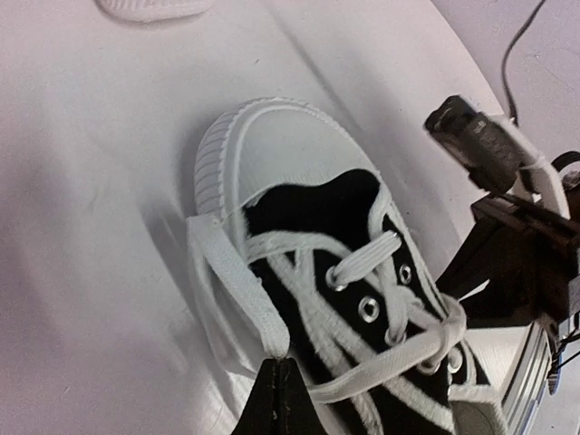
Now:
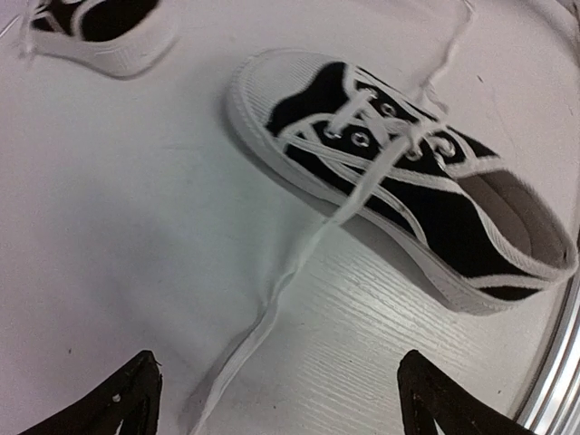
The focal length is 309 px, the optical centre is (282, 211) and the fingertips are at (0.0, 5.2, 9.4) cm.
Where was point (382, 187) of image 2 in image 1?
[368, 393]
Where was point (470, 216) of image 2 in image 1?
out of view
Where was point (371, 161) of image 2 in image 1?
[371, 351]
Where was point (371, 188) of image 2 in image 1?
[355, 392]
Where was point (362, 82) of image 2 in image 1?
[390, 221]
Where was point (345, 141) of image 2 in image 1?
[348, 302]
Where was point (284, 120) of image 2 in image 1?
[274, 214]
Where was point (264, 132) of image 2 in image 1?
[235, 215]
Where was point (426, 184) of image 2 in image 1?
[424, 411]
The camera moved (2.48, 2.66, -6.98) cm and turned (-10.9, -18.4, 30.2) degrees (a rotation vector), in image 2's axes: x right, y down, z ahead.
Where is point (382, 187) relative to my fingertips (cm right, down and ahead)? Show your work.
Same point in image 1: (368, 393)
Lens distortion: significant, but it mostly cancels in the depth
Corrected for the turn = (368, 393) rotated by (10.9, 18.4, -30.2) degrees = (554, 250)
Disparity in x = 554 - 382 = 172 px
Pixels from centre = 554 - 282 = 272 px
Depth = (focal length * move right - pixels from centre * move ahead) / disparity = (309 * 2.48 - 272 * (-6.98)) / 172 = (766.32 - (-1898.56)) / 172 = 2664.88 / 172 = 15.5 cm
Right of the camera ~ 5.2 cm
Down from the camera ~ -1.3 cm
From the fingertips = (right, down, depth) - fingertips = (5.2, -1.3, 15.5) - (0.0, 5.2, 9.4) = (5.2, -6.5, 6.1) cm
Between the fingers? no
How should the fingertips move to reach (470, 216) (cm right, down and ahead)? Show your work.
Same point in image 1: out of view, so can't triangulate
Depth by eye ~ 12.8 cm
Right of the camera ~ 9.0 cm
Down from the camera ~ 0.2 cm
From the fingertips = (right, down, depth) - fingertips = (9.0, 0.2, 12.8) - (0.0, 5.2, 9.4) = (9.0, -5.0, 3.4) cm
Between the fingers? no
